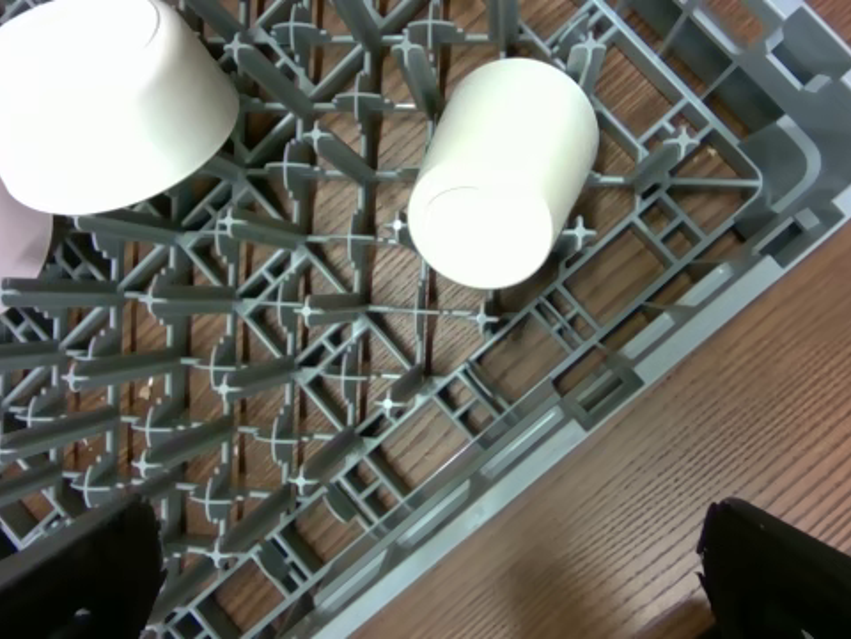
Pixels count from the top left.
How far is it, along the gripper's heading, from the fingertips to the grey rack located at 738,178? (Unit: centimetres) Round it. 23
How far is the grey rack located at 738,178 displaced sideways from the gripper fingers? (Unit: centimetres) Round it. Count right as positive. +16
